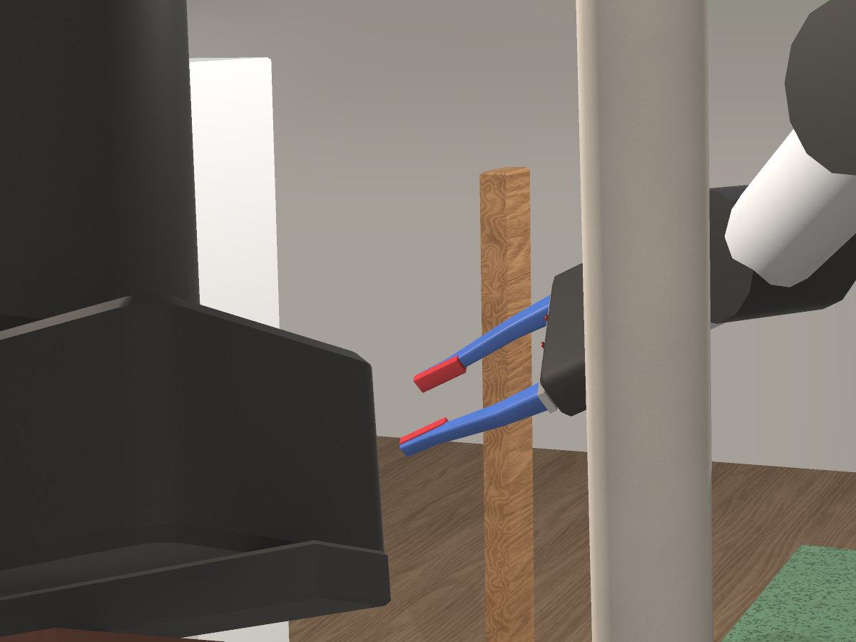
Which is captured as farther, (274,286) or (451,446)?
(451,446)

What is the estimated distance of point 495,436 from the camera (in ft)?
11.046

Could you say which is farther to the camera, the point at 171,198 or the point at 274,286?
the point at 274,286

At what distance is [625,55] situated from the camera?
0.594 meters

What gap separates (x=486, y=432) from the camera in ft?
11.063

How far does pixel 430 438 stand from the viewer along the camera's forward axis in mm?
1358

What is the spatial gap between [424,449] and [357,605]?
1.160 meters

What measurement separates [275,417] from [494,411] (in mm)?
1116

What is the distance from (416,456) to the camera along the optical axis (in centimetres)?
579.2

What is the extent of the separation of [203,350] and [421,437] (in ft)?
3.812

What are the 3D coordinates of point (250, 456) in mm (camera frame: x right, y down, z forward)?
(-19, 15, 206)

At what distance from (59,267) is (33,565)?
0.037m

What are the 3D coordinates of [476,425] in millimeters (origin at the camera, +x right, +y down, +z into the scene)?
(33, 73, 1336)

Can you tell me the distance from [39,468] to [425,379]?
123.1 centimetres

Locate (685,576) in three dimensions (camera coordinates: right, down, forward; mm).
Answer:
(85, 84, 636)

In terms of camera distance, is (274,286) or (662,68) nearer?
(662,68)

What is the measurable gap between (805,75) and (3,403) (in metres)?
0.810

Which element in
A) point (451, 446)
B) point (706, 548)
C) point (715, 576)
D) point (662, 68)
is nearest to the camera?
point (662, 68)

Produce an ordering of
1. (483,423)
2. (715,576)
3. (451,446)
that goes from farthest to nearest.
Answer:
1. (451,446)
2. (715,576)
3. (483,423)

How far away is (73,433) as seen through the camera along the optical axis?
0.655 feet

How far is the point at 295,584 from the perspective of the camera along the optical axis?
0.199 metres

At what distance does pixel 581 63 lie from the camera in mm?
610

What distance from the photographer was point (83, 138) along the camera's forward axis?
228 millimetres
